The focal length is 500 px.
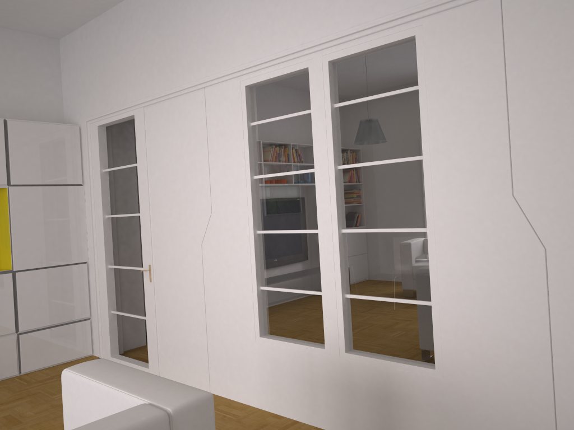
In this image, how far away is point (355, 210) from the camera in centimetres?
308

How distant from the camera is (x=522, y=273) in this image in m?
2.40

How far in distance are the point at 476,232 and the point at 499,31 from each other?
1003 millimetres

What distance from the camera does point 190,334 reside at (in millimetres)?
4175

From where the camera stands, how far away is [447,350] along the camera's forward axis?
2.67m

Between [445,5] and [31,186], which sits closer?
[445,5]

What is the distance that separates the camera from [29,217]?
4900 millimetres

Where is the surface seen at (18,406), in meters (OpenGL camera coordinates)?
(-2.15, -1.62, -3.98)

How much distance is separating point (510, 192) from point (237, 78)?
2110 mm

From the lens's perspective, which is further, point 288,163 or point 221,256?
point 221,256

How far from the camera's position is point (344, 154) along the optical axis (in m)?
3.12

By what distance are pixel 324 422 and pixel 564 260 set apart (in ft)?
6.02

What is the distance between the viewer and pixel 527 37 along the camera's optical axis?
2.35 meters

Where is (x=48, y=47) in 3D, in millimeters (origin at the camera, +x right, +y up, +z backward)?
(-2641, 1744, -5503)

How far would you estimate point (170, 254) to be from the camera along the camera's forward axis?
4327 mm

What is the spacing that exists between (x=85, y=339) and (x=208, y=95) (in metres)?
3.06

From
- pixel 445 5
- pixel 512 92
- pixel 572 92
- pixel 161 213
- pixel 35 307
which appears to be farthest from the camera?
pixel 35 307

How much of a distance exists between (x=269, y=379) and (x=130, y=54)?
125 inches

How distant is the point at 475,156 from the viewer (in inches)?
99.7

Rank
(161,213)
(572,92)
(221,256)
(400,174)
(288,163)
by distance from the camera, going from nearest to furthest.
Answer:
(572,92) < (400,174) < (288,163) < (221,256) < (161,213)

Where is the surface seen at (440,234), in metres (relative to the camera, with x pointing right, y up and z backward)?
(0.83, -0.16, -2.67)

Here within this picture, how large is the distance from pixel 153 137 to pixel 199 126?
0.66 meters

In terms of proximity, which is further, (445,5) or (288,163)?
(288,163)
